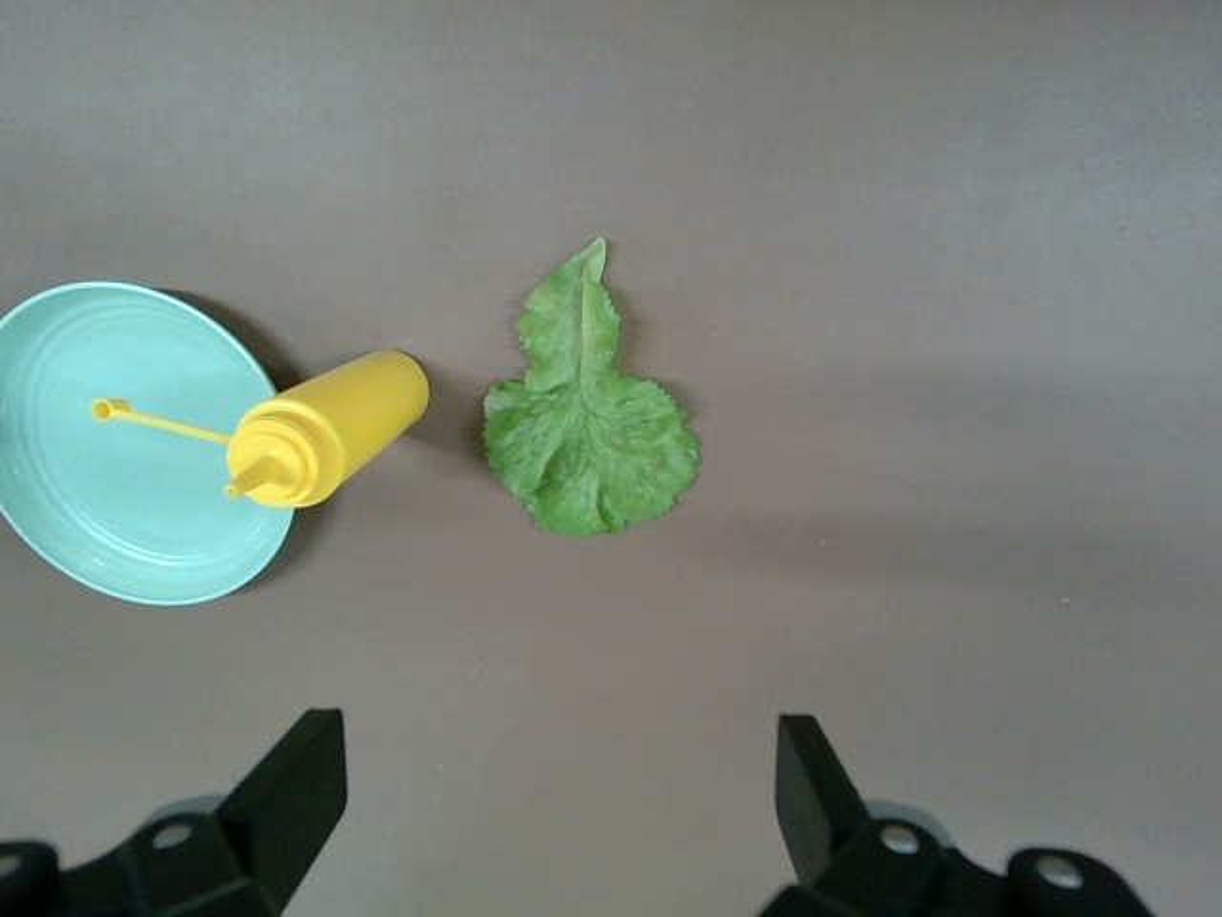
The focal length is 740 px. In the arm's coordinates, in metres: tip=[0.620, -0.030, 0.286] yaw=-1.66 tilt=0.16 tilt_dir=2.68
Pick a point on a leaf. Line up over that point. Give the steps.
Leaf: pixel (587, 440)
Where the gripper would land: (620, 439)
Offset right in the picture ≈ -0.020 m
Offset up in the picture ≈ -0.001 m
Picture right, in the arm's axes = (cos(yaw), sin(yaw)) = (cos(-1.66), sin(-1.66)) = (-0.089, -0.996)
Picture up, in the arm's axes = (-sin(yaw), cos(yaw)) = (0.996, -0.089)
Move = offset right × picture right + offset up × picture up = -0.020 × (-0.089, -0.996) + (-0.001) × (0.996, -0.089) = (0.001, 0.020) m
New position = tip + move = (0.620, -0.030) + (0.001, 0.020) = (0.621, -0.010) m
Distance to move = √(0.001² + 0.020²) = 0.02002 m
Lined up before moving (within 0.02 m)? 0.02002 ≥ 0.02, so no
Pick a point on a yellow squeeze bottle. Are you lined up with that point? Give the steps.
Yellow squeeze bottle: pixel (302, 440)
Where the gripper would land: (620, 439)
Offset right in the picture ≈ -0.121 m
Offset up in the picture ≈ 0.033 m
Picture right, in the arm's axes = (cos(yaw), sin(yaw)) = (cos(-1.66), sin(-1.66)) = (-0.089, -0.996)
Picture up, in the arm's axes = (-sin(yaw), cos(yaw)) = (0.996, -0.089)
Move = offset right × picture right + offset up × picture up = -0.121 × (-0.089, -0.996) + 0.033 × (0.996, -0.089) = (0.044, 0.118) m
New position = tip + move = (0.620, -0.030) + (0.044, 0.118) = (0.664, 0.088) m
Distance to move = √(0.044² + 0.118²) = 0.126 m
Lined up (within 0.02 m)? 0.126 ≥ 0.02, so no
